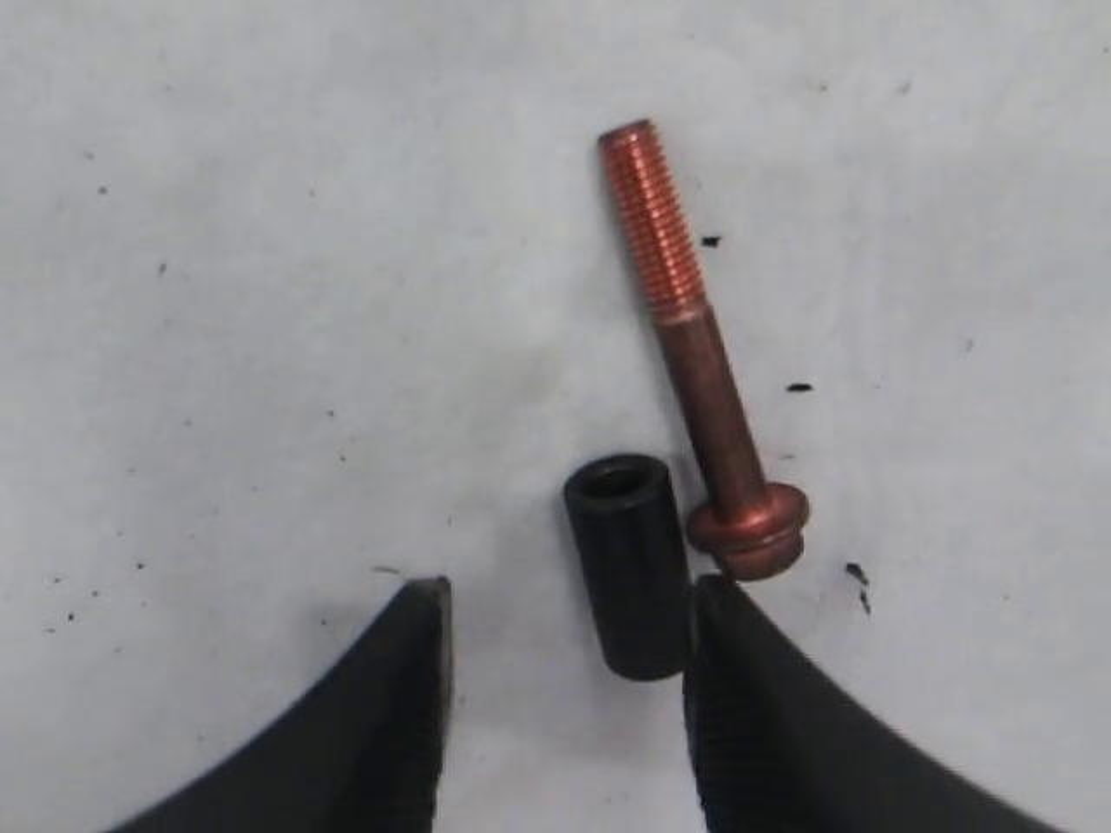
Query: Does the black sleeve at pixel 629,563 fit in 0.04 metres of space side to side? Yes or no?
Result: yes
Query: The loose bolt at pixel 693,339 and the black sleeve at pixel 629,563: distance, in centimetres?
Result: around 3.9 centimetres
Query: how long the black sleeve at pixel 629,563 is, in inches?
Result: around 1.6 inches
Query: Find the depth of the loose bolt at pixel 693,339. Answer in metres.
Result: around 0.133 metres
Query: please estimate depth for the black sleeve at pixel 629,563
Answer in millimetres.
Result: around 141 millimetres
